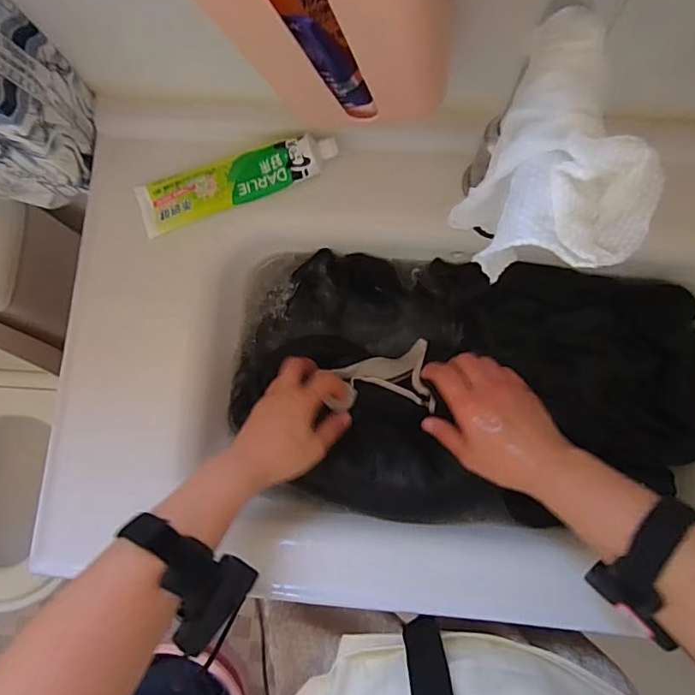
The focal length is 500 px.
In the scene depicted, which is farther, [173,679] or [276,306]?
[173,679]

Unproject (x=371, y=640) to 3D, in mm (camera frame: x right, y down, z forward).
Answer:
(22, 264, 449)

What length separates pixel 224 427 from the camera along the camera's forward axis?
52.3cm

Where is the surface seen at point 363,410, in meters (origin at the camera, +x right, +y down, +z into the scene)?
(0.017, 0.064, 0.513)

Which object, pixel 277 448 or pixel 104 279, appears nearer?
pixel 277 448

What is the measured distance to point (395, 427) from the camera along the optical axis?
19.60 inches

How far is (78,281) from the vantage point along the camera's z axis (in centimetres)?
50.3

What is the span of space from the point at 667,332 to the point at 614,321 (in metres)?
0.055

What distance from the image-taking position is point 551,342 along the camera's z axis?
1.695ft

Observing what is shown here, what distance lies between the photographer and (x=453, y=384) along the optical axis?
443mm

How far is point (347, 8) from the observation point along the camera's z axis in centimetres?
28.6

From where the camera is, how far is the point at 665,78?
22.19 inches

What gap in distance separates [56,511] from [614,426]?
0.550m

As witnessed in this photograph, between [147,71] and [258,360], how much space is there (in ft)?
0.986

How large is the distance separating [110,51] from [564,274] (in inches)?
18.98

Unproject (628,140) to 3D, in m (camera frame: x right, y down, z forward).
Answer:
(0.126, -0.093, 0.225)

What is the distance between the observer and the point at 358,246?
0.549 meters

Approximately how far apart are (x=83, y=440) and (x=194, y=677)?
0.811 metres

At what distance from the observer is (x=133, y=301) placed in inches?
20.56

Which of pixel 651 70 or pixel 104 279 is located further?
pixel 651 70

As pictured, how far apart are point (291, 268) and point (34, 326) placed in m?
0.436

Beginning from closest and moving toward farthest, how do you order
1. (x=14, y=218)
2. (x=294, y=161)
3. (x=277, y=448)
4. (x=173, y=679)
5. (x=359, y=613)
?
(x=277, y=448), (x=294, y=161), (x=359, y=613), (x=14, y=218), (x=173, y=679)

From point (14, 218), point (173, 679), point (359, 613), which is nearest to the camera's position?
point (359, 613)
